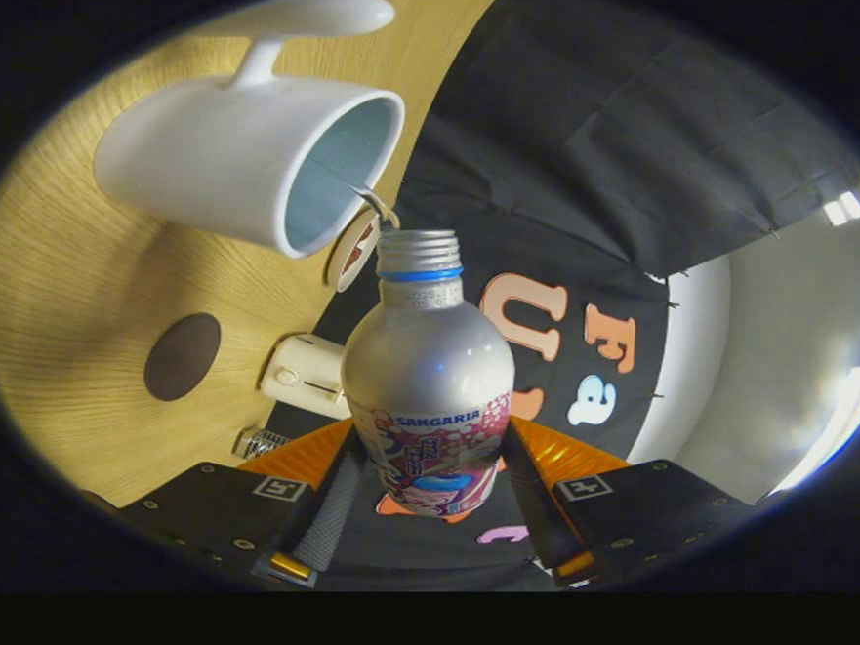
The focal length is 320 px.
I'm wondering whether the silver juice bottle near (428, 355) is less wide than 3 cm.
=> no
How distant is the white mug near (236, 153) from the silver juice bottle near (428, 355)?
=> Around 9 cm, point to point.
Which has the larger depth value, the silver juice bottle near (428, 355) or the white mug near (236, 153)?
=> The silver juice bottle, by depth.
